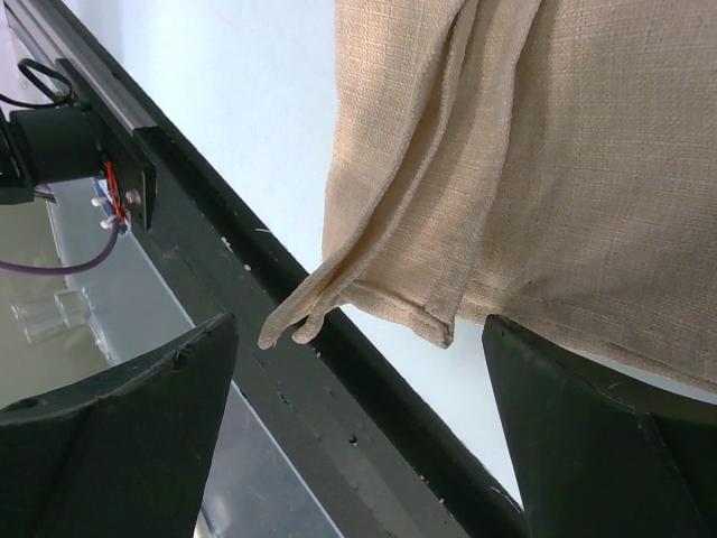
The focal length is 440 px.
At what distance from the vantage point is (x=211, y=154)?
0.925 ft

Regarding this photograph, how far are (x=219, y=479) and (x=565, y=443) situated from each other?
0.509 m

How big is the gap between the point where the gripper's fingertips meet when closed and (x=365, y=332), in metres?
0.074

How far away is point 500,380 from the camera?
0.133 meters

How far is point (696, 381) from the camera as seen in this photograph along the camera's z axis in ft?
0.396

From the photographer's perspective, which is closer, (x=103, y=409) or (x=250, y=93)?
(x=103, y=409)

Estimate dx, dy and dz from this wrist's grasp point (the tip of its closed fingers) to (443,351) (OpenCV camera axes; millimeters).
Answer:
(35, 17, 38)

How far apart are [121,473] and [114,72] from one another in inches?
15.25

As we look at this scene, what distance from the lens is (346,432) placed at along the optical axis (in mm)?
259

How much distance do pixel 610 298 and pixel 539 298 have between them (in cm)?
2.2

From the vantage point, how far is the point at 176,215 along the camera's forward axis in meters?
0.347

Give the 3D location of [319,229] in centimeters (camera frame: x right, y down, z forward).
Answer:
(-2.2, -2.2, 22.4)

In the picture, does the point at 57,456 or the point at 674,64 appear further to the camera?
the point at 674,64

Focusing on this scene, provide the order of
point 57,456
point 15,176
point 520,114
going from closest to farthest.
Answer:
1. point 57,456
2. point 520,114
3. point 15,176

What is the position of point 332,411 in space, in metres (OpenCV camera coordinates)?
(-0.019, 0.085, 0.266)

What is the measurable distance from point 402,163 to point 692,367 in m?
0.106

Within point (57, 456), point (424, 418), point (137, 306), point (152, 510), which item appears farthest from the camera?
point (137, 306)

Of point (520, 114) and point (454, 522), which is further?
point (454, 522)

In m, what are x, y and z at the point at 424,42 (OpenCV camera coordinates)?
(0.018, -0.070, 0.131)

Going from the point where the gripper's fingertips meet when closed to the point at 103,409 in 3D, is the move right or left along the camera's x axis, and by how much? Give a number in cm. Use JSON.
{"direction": "left", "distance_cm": 4.3}

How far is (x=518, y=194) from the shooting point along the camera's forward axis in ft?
0.467

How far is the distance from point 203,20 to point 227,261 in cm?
14.8

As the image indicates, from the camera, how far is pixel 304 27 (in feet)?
0.615

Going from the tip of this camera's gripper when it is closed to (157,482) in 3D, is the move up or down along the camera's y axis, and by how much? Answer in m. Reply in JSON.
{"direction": "down", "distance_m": 0.028}

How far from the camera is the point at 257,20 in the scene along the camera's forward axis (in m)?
0.208

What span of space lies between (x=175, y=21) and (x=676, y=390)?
0.312m

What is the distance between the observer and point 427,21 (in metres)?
0.129
